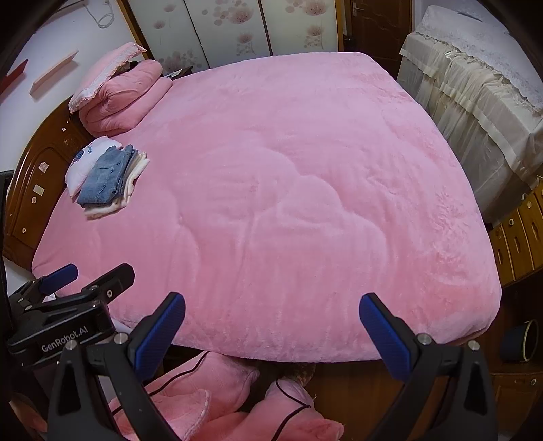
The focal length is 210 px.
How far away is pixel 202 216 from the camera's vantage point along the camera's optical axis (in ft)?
1.70

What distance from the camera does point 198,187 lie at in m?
0.57

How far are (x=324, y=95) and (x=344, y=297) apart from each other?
2.532ft

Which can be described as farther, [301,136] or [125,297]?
[301,136]

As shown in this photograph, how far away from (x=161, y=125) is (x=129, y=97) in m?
0.45

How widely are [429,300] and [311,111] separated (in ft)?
2.29

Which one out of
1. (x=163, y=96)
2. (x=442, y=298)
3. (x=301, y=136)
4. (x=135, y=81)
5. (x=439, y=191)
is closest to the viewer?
(x=442, y=298)

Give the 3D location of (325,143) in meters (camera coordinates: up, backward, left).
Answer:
(0.269, -0.562, -0.158)

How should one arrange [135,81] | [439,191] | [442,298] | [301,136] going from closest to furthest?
[442,298], [439,191], [301,136], [135,81]

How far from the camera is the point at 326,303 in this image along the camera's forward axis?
374mm

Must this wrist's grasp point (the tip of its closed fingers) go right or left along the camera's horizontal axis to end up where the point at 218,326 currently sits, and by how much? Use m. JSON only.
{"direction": "left", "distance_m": 0.115}

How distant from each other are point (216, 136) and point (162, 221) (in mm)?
364

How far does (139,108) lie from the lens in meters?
0.96

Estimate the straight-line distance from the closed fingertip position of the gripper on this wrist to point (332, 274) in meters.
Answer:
0.29

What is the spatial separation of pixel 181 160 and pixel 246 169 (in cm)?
27.6

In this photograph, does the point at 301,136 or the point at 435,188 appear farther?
the point at 301,136

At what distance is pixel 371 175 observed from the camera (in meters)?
0.48

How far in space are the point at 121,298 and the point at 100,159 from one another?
67.1cm

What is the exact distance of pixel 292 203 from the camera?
0.49m

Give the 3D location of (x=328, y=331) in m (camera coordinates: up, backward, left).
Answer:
(-0.185, -0.356, -0.105)

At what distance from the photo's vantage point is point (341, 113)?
0.62m

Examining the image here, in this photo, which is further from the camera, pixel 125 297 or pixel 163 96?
pixel 163 96

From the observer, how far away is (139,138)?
849 mm

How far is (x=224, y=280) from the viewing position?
16.96 inches

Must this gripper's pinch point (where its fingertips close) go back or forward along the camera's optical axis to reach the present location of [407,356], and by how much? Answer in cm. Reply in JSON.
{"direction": "back", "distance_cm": 6.6}

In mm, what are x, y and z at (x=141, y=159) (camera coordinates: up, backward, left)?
(303, -687, 537)

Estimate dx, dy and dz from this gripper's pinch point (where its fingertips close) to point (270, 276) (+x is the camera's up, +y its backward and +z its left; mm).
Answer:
(-50, -287, 5)
